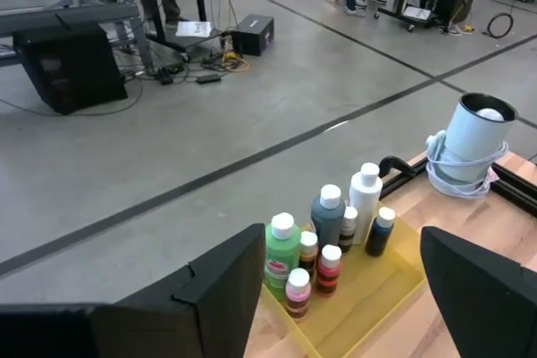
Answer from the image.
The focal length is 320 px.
The in-plane displacement between the gripper axis and the pink-banded paint bottle near (x=297, y=286) amounts to 33 millimetres to the left and 209 millimetres down.
The gripper's remaining advance to be level with the pink-banded paint bottle near (x=297, y=286) is 241 millimetres.
